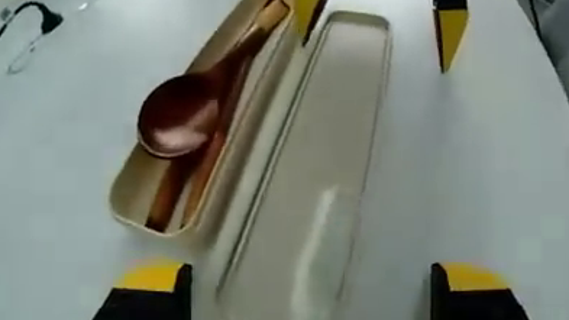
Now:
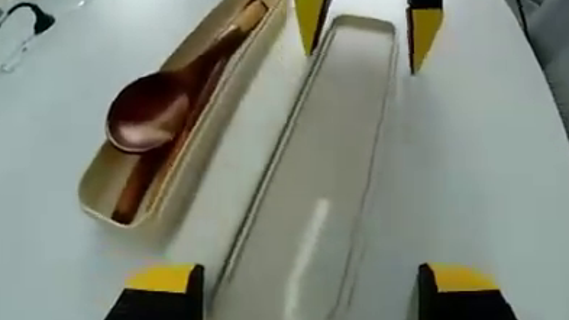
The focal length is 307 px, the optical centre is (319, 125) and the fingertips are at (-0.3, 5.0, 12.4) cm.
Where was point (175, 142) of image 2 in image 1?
[209, 146]
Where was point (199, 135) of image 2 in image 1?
[235, 139]
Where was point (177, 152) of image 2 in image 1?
[214, 157]
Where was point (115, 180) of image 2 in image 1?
[146, 186]
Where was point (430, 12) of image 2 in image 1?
[456, 13]
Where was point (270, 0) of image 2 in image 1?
out of view
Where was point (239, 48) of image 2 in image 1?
[263, 48]
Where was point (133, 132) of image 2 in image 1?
[168, 136]
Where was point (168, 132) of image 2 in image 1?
[203, 135]
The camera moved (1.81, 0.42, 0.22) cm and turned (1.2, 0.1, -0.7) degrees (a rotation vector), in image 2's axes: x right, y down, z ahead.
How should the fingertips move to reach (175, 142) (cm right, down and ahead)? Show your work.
In image 1: (209, 146)
Lens distortion: too large to triangulate
Depth by eye ≈ 15.1 cm
Right of the camera ≈ -7.6 cm
Down from the camera ≈ 0.9 cm
Offset = (right, down, depth) - fingertips = (-7.6, 0.9, 15.1) - (-0.3, 5.0, 12.4) = (-7.3, -4.1, 2.7) cm
Would closing now pinch that exact spot? no
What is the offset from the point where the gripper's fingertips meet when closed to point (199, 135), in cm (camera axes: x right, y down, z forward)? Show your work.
In image 1: (235, 139)
Lens distortion: too large to triangulate
Depth by eye ≈ 15.2 cm
Right of the camera ≈ -6.3 cm
Down from the camera ≈ 0.5 cm
Offset = (right, down, depth) - fingertips = (-6.3, 0.5, 15.2) - (-0.3, 5.0, 12.4) = (-6.0, -4.5, 2.8) cm
Would closing now pinch that exact spot? no
